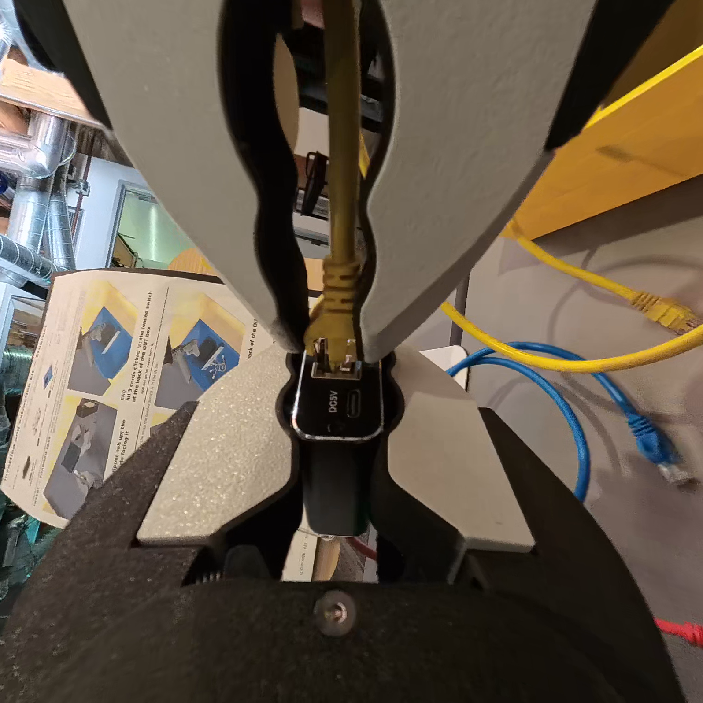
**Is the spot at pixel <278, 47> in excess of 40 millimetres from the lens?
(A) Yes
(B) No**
A

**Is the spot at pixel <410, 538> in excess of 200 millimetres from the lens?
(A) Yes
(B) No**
B

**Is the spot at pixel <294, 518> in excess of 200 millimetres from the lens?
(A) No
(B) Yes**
A

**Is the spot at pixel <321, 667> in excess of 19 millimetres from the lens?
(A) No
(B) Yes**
B

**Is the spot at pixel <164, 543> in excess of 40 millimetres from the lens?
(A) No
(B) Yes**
B

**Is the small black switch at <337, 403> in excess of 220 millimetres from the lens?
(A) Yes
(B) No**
B

